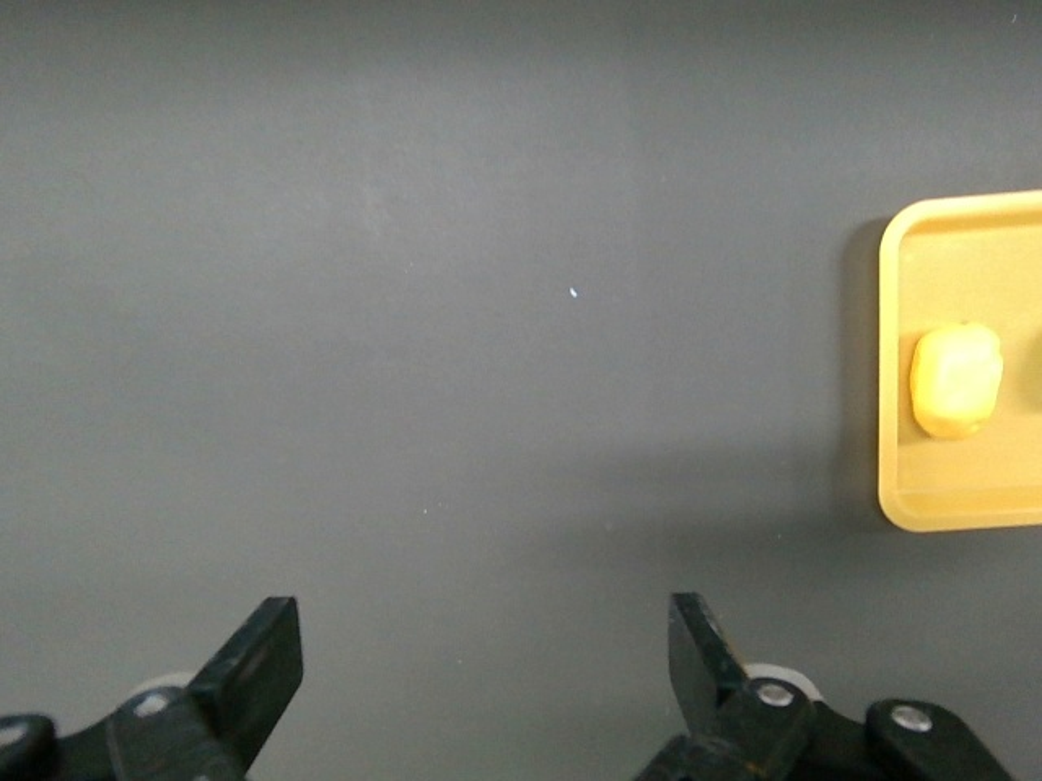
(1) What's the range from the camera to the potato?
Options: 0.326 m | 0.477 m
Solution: 0.477 m
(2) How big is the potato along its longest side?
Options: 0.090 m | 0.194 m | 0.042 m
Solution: 0.090 m
